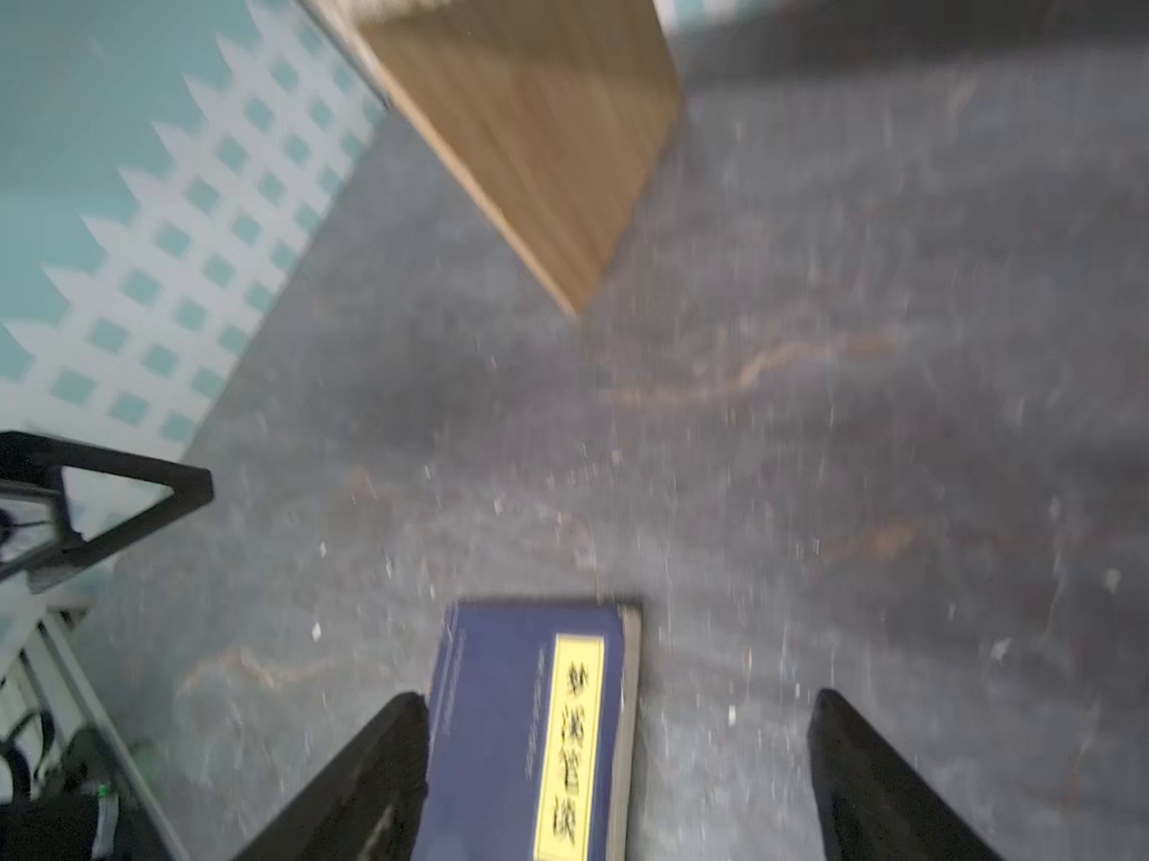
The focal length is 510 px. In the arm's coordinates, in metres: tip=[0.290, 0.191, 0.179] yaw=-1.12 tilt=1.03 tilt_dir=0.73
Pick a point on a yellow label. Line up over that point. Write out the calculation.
Yellow label: pixel (566, 785)
Going straight down, the gripper lands at: (770, 732)
Gap right in the image ≈ -0.096 m
Gap up in the image ≈ -0.020 m
Image right, in the arm's axes = (cos(yaw), sin(yaw)) = (cos(-1.12), sin(-1.12)) = (0.436, -0.900)
Image up, in the arm's axes = (-sin(yaw), cos(yaw)) = (0.900, 0.436)
Move = gap right · image right + gap up · image up = -0.096 · (0.436, -0.900) + (-0.020) · (0.900, 0.436) = (-0.060, 0.078) m
Goal = tip + move = (0.290, 0.191) + (-0.060, 0.078) = (0.230, 0.269) m
Distance to move = √((-0.060)² + 0.078²) = 0.098 m
Lined up before the move (within 0.02 m)? 0.098 ≥ 0.02, so no
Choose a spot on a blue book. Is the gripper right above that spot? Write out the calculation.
Blue book: pixel (535, 680)
Going straight down, the gripper lands at: (770, 732)
Gap right in the image ≈ -0.116 m
Gap up in the image ≈ 0.024 m
Image right, in the arm's axes = (cos(yaw), sin(yaw)) = (cos(-1.12), sin(-1.12)) = (0.436, -0.900)
Image up, in the arm's axes = (-sin(yaw), cos(yaw)) = (0.900, 0.436)
Move = gap right · image right + gap up · image up = -0.116 · (0.436, -0.900) + 0.024 · (0.900, 0.436) = (-0.029, 0.115) m
Goal = tip + move = (0.290, 0.191) + (-0.029, 0.115) = (0.261, 0.306) m
Distance to move = √((-0.029)² + 0.115²) = 0.119 m
Lined up (within 0.02 m)? 0.119 ≥ 0.02, so no
